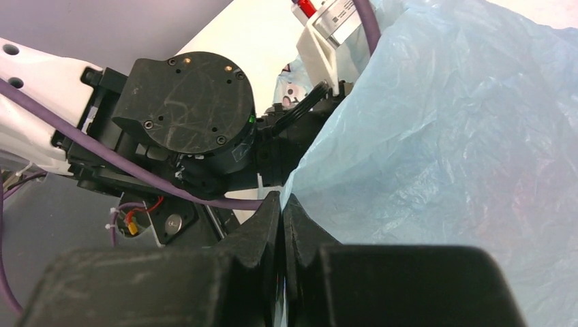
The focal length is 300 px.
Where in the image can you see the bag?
(443, 135)

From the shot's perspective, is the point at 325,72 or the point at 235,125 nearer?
the point at 235,125

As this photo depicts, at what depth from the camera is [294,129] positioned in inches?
8.61

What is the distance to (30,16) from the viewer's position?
47.3 centimetres

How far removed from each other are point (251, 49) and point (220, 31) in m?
0.10

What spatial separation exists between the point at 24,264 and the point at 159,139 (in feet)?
2.05

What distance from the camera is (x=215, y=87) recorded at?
0.15 m

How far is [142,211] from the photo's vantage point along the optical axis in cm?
45.9

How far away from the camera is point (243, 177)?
217mm

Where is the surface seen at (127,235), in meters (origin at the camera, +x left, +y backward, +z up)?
(0.248, -0.458, -0.113)

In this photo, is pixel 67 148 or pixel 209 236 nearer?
pixel 67 148

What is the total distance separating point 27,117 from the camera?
0.577 feet

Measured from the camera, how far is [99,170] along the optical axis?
202mm

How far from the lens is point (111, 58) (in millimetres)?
578

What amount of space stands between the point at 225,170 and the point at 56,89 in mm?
120

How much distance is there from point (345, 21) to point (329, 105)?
0.199ft

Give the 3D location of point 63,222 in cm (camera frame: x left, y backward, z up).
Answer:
(41.3, -54.0, -11.0)

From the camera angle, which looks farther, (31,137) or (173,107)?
(31,137)
